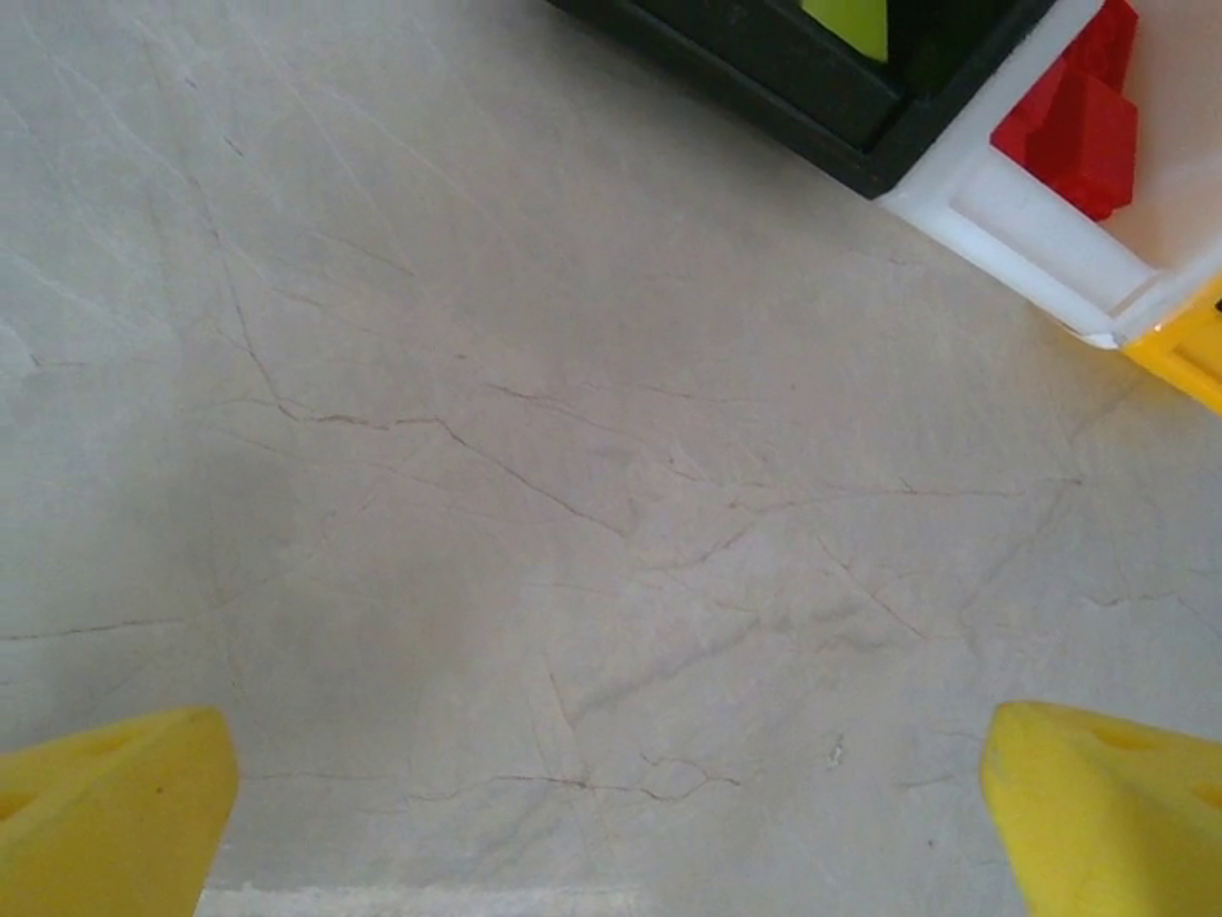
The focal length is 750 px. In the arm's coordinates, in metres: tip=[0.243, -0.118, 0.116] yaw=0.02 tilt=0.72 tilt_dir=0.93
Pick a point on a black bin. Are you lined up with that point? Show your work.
Black bin: at (821, 86)
Where the gripper would land, going straight down: (406, 644)
Gap right in the picture ≈ 0.092 m
Gap up in the picture ≈ 0.140 m
Picture right, in the arm's axes = (cos(yaw), sin(yaw)) = (cos(0.02), sin(0.02)) = (1.000, 0.020)
Picture up, in the arm's axes = (-sin(yaw), cos(yaw)) = (-0.020, 1.000)
Move = gap right × picture right + gap up × picture up = 0.092 × (1.000, 0.020) + 0.140 × (-0.020, 1.000) = (0.089, 0.142) m
New position = tip + move = (0.243, -0.118) + (0.089, 0.142) = (0.332, 0.024) m
Length of the move = √(0.089² + 0.142²) = 0.168 m
Lined up (within 0.02 m)? 0.168 ≥ 0.02, so no
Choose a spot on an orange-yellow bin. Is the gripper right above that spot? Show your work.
Orange-yellow bin: at (1184, 356)
Where the gripper would land, going straight down: (406, 644)
Gap right in the picture ≈ 0.266 m
Gap up in the picture ≈ 0.088 m
Picture right, in the arm's axes = (cos(yaw), sin(yaw)) = (cos(0.02), sin(0.02)) = (1.000, 0.020)
Picture up, in the arm's axes = (-sin(yaw), cos(yaw)) = (-0.020, 1.000)
Move = gap right × picture right + gap up × picture up = 0.266 × (1.000, 0.020) + 0.088 × (-0.020, 1.000) = (0.264, 0.093) m
New position = tip + move = (0.243, -0.118) + (0.264, 0.093) = (0.507, -0.025) m
Length of the move = √(0.264² + 0.093²) = 0.280 m
Lined up (within 0.02 m)? 0.280 ≥ 0.02, so no
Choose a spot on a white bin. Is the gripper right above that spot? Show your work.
White bin: at (1011, 209)
Where the gripper would land, going straight down: (406, 644)
Gap right in the picture ≈ 0.162 m
Gap up in the picture ≈ 0.121 m
Picture right, in the arm's axes = (cos(yaw), sin(yaw)) = (cos(0.02), sin(0.02)) = (1.000, 0.020)
Picture up, in the arm's axes = (-sin(yaw), cos(yaw)) = (-0.020, 1.000)
Move = gap right × picture right + gap up × picture up = 0.162 × (1.000, 0.020) + 0.121 × (-0.020, 1.000) = (0.160, 0.124) m
New position = tip + move = (0.243, -0.118) + (0.160, 0.124) = (0.403, 0.006) m
Length of the move = √(0.160² + 0.124²) = 0.202 m
Lined up (within 0.02 m)? 0.202 ≥ 0.02, so no
